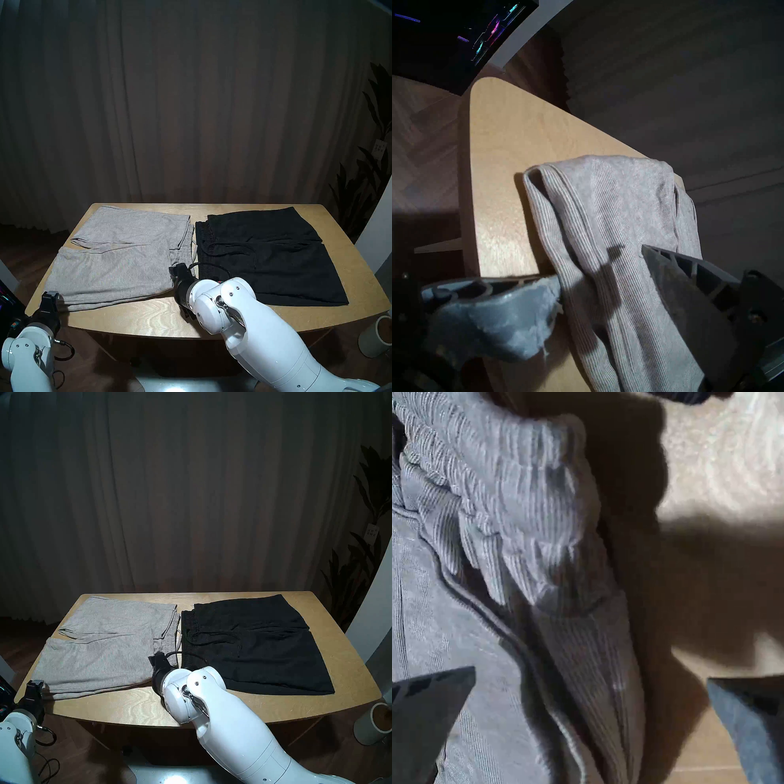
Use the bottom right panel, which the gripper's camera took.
- the point at (480, 539) depth value (inches): 5.1
- distant one of the point at (444, 524), the point at (527, 479): point at (444, 524)
- distance camera to the point at (729, 639) (inches): 4.1
- the point at (467, 404) z-depth (inches): 4.3
